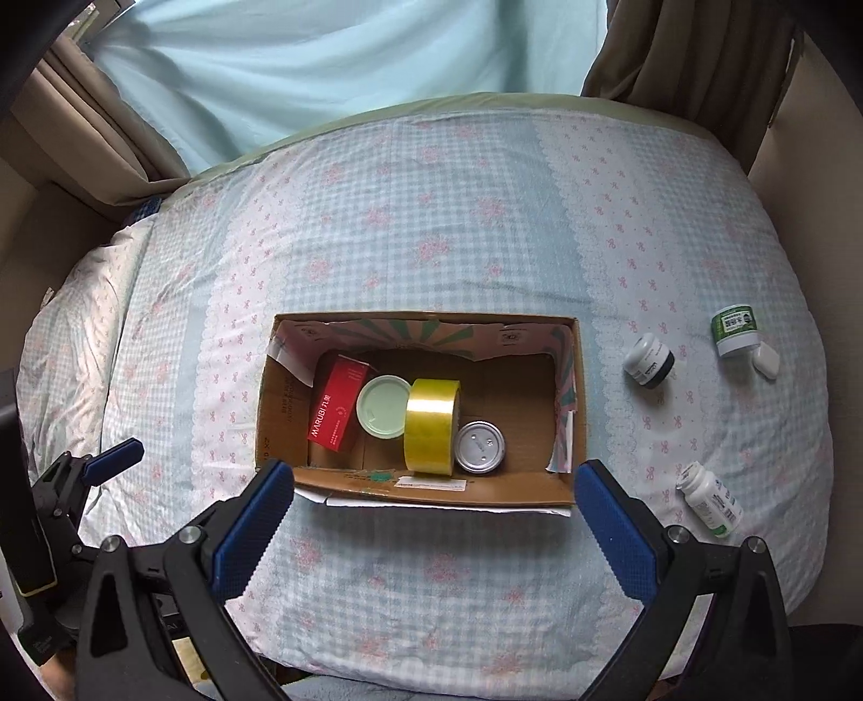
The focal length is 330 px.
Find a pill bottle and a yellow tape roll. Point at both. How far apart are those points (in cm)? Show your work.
Pill bottle: at (648, 361), depth ≈ 30.4 cm
Yellow tape roll: at (432, 405), depth ≈ 29.1 cm
Offset in the image plane ≈ 23.7 cm
Depth offset = 30.4 - 29.1 = 1.3 cm
Total distance = √(offset in the image plane² + depth offset²) = √(23.7² + 1.3²) = 23.7 cm
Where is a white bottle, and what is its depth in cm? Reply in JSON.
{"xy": [696, 490], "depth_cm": 27.1}
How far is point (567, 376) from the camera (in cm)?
30.0
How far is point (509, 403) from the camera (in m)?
0.364
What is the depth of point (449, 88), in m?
0.658
